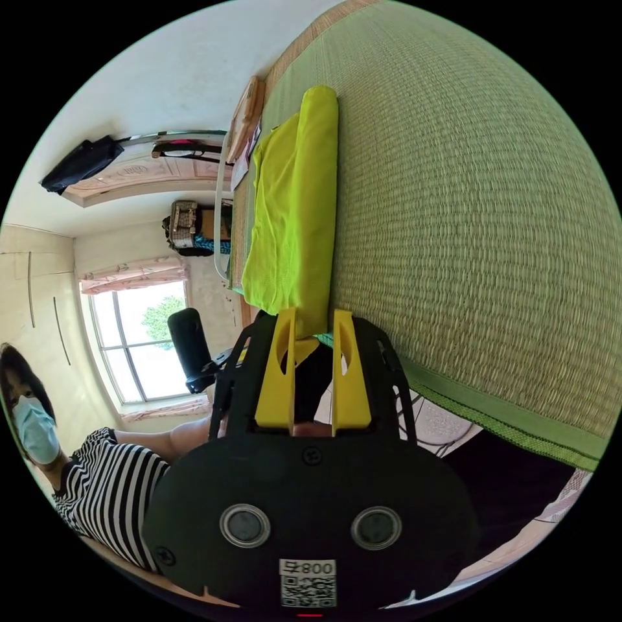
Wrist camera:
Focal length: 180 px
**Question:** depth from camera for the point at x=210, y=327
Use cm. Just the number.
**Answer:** 336.5

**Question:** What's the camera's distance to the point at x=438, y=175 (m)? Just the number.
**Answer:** 0.129

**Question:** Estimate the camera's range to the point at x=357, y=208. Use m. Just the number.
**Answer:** 0.231

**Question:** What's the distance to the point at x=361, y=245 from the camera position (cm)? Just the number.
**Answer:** 23.7

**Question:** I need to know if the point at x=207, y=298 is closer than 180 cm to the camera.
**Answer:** no

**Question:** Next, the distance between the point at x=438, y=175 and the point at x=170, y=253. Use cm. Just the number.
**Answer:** 373.3

